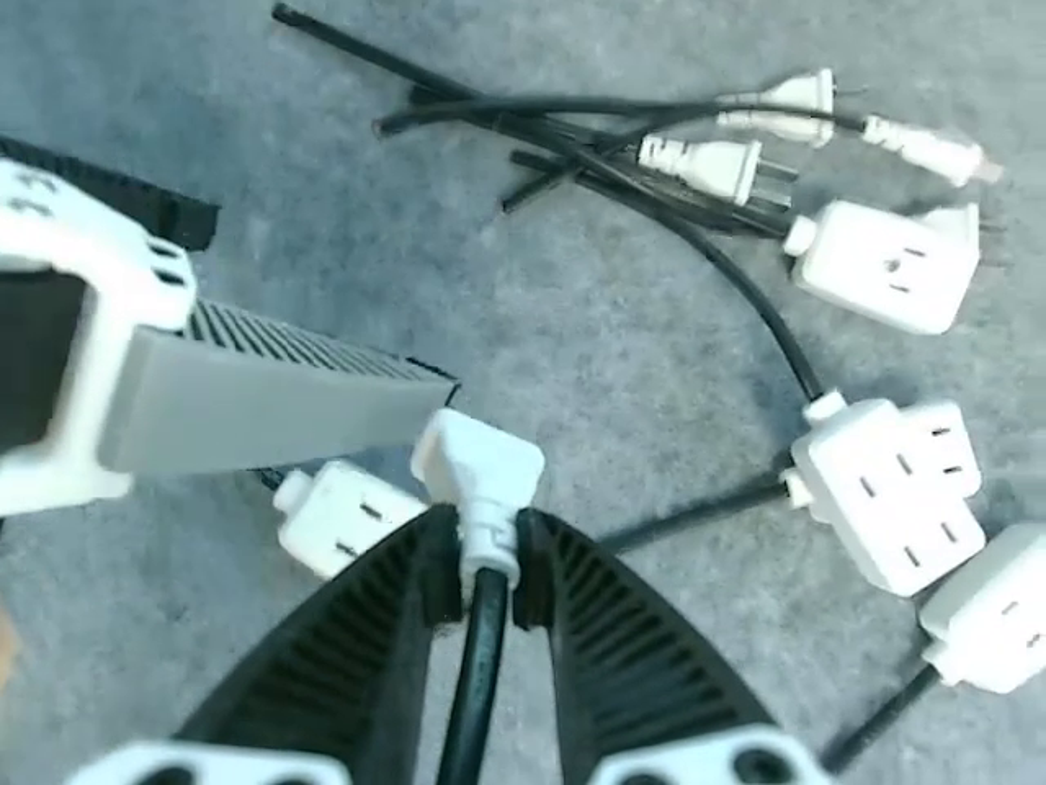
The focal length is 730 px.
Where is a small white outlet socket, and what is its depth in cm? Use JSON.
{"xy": [347, 517], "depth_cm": 20.0}
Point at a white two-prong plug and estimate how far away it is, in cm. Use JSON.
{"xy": [478, 478], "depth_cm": 13.5}
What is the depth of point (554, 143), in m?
0.243
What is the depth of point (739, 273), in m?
0.246
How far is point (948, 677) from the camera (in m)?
0.226
